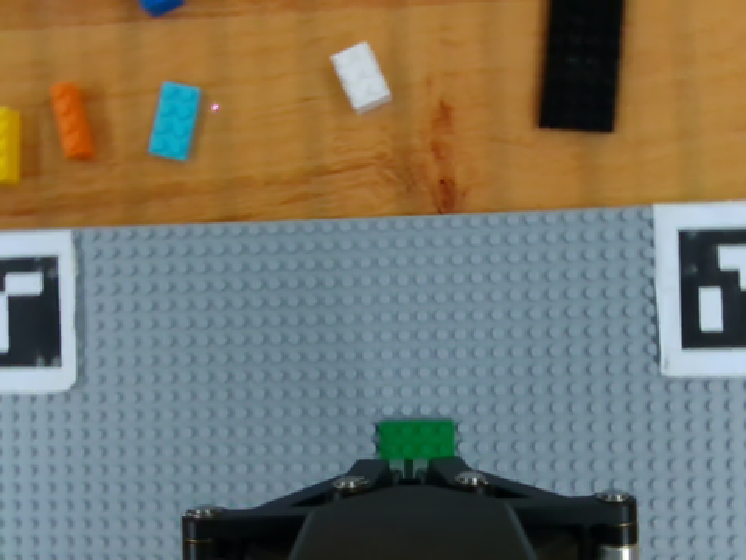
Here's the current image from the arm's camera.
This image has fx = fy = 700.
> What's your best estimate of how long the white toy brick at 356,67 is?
2.6 cm.
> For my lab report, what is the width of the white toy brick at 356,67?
1.7 cm.
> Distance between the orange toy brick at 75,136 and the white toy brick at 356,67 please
12.3 cm.
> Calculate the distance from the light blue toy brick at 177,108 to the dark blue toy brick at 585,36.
17.3 cm.
